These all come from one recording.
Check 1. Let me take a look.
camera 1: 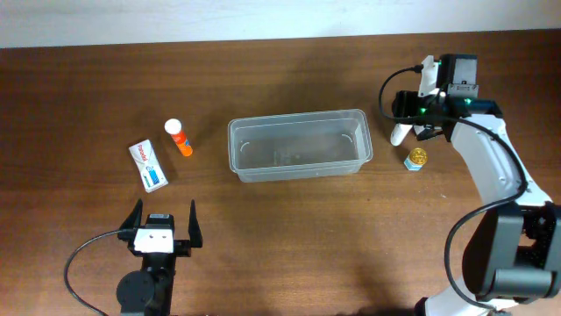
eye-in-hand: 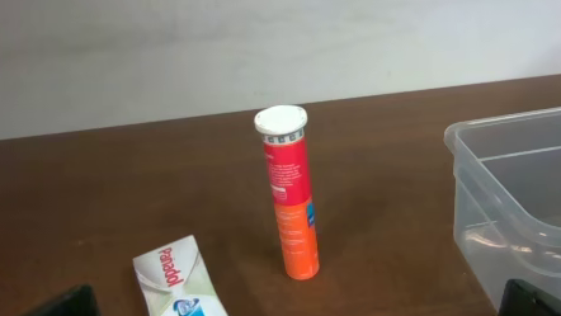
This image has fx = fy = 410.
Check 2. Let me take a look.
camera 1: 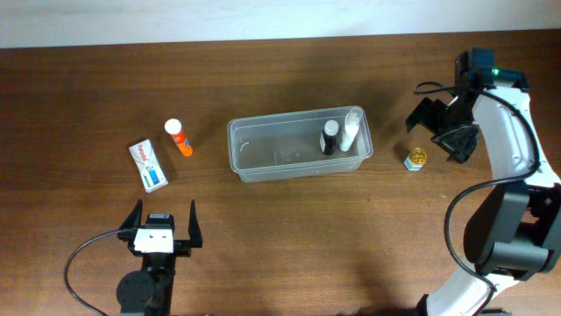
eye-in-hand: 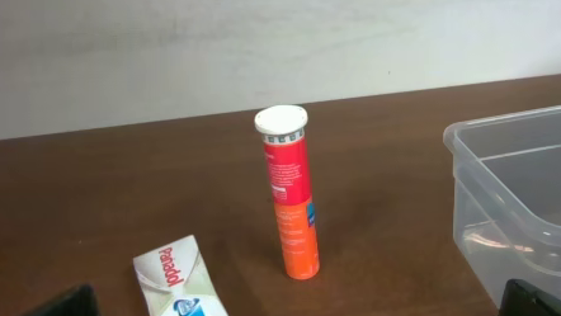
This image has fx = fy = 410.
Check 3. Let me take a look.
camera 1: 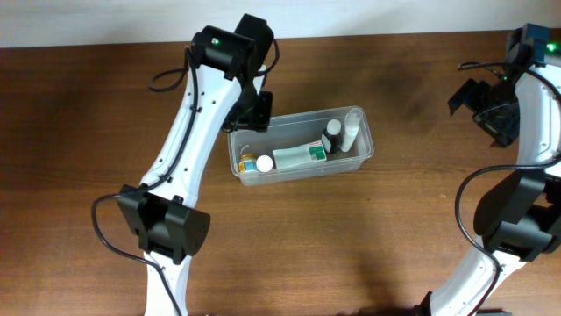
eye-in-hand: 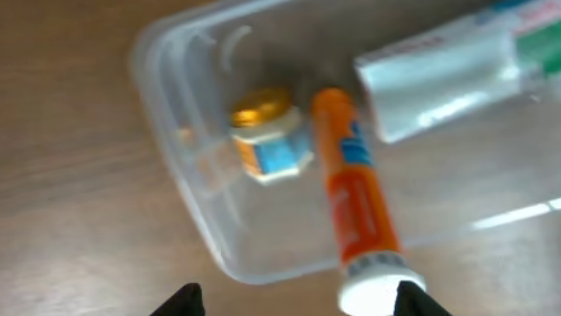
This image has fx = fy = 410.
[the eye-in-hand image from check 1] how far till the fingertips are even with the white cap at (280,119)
180 mm

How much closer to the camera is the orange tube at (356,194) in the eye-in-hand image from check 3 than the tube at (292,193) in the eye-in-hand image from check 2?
92 mm

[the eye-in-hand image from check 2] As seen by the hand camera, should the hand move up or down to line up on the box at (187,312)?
Down

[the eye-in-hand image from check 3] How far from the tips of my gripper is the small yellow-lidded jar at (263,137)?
150 mm

